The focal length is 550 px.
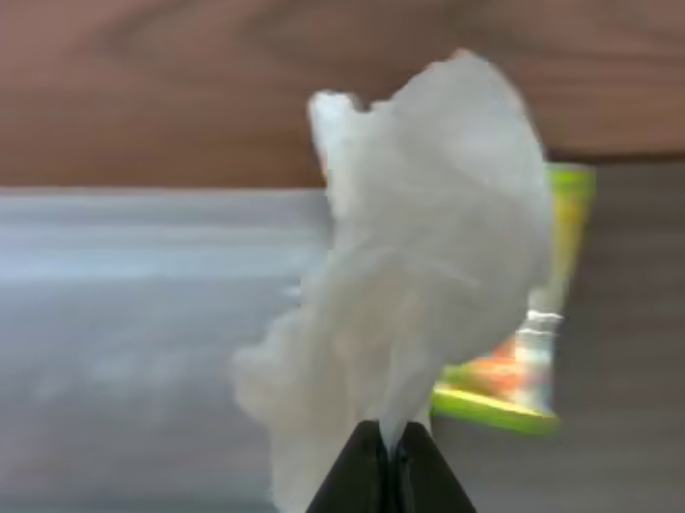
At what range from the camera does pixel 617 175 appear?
275mm

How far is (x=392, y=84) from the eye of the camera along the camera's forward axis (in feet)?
1.00

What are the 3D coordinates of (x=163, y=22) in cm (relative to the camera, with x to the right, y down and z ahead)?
(-10.4, -13.7, 32.7)

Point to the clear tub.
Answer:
(46, 341)

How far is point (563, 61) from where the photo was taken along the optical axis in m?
0.30

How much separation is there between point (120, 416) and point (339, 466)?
0.23 metres

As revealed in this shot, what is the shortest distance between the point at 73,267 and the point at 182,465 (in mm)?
115

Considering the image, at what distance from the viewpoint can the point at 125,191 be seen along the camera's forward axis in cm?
30.5

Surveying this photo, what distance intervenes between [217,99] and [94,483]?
0.21 m

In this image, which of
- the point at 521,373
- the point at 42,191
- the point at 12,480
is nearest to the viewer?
the point at 521,373

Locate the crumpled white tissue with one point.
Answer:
[434, 238]

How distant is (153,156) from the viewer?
12.12 inches

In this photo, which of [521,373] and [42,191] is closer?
[521,373]

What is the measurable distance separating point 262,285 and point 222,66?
5.21 inches

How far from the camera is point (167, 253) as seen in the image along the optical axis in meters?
0.29

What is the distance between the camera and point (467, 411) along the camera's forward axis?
25.6 centimetres

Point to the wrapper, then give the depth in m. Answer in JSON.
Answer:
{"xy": [539, 347], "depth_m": 0.256}

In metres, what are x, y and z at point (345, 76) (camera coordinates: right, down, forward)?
(0.002, -0.102, 0.309)

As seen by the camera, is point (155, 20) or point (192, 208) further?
point (155, 20)

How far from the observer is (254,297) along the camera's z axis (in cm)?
27.9
